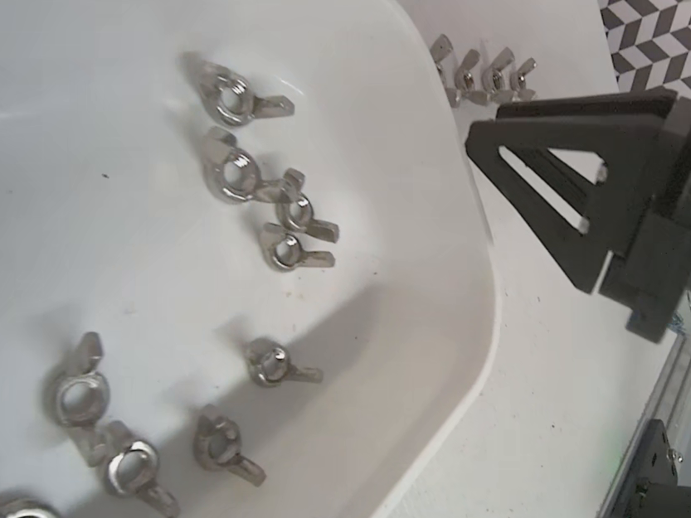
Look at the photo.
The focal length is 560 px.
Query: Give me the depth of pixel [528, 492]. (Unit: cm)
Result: 35.3
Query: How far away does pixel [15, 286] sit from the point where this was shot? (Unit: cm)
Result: 17.3
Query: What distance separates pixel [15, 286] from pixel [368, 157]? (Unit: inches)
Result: 5.4
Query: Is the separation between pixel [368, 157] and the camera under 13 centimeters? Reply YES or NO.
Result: NO
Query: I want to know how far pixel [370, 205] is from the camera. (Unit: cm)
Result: 25.9
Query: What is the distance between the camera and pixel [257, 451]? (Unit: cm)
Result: 21.3
